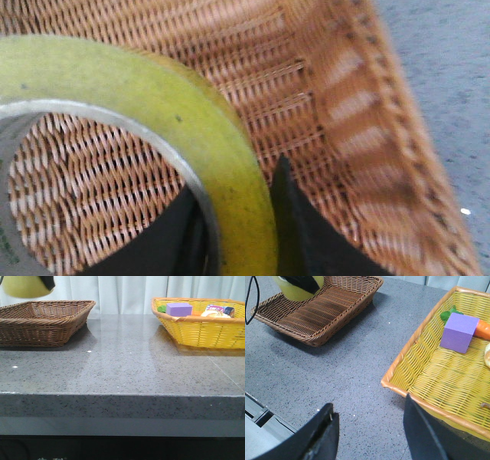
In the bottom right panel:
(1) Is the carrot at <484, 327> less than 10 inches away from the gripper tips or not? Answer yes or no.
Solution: No
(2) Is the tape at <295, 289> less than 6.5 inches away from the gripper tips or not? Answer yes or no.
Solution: No
